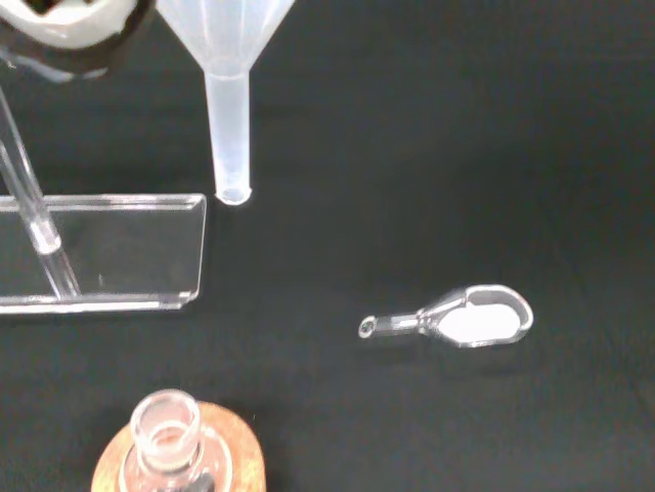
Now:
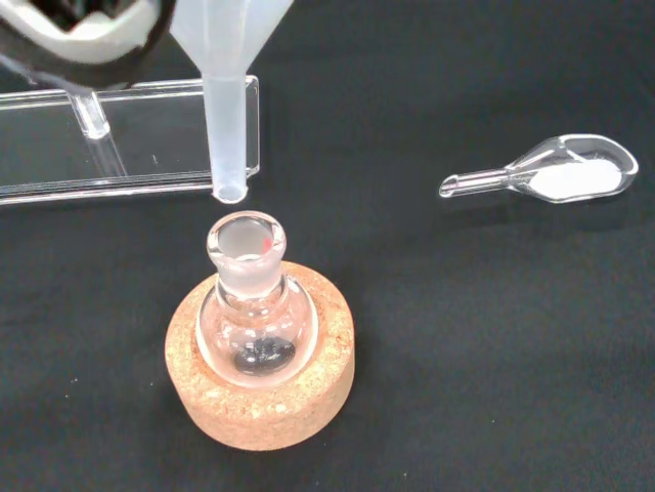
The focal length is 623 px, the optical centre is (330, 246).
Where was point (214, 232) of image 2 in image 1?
[137, 414]
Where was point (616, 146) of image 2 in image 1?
[516, 298]
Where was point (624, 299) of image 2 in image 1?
[510, 449]
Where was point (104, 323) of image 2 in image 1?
[38, 449]
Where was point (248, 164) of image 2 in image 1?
[188, 289]
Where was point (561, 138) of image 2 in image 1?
[467, 291]
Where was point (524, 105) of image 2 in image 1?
[445, 242]
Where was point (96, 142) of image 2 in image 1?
[48, 257]
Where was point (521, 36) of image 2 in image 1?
[450, 171]
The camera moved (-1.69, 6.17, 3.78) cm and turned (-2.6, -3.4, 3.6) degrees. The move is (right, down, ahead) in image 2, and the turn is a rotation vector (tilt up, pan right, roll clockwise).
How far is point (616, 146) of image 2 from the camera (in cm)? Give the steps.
In image 1: (516, 298)
Lens distortion: small
With the camera's turn undone = (516, 298) rotated by (2.6, 3.4, -3.6) degrees = (559, 257)
Parallax in y = 257 - 146 = 111 px
Pixels from centre = 257 - 246 = 11 px
Depth = (focal length · move down - pixels from centre · move ahead) / parallax = (623 · 6.17 - 11 · 3.78) / 111 = (3843.91 - 41.58) / 111 = 3802.33 / 111 = 34.3 cm
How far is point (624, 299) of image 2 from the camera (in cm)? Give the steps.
In image 1: (510, 449)
Lens distortion: small
With the camera's turn undone = (510, 449) rotated by (2.6, 3.4, -3.6) degrees = (560, 409)
Parallax in y = 409 - 299 = 110 px
Pixels from centre = 409 - 246 = 163 px
Depth = (focal length · move down - pixels from centre · move ahead) / parallax = (623 · 6.17 - 163 · 3.78) / 110 = (3843.91 - 616.14) / 110 = 3227.77 / 110 = 29.3 cm
